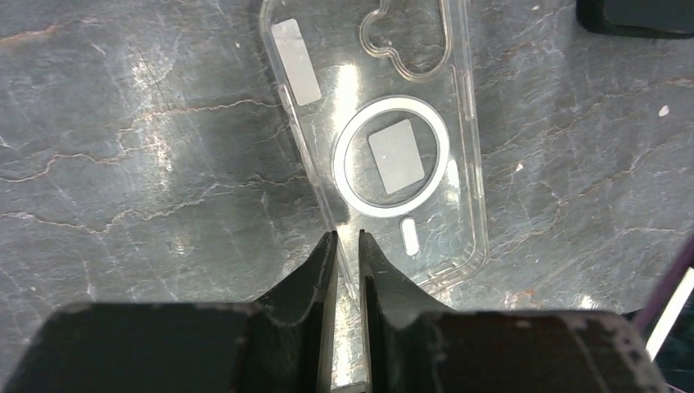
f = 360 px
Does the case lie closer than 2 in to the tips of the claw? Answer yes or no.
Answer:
No.
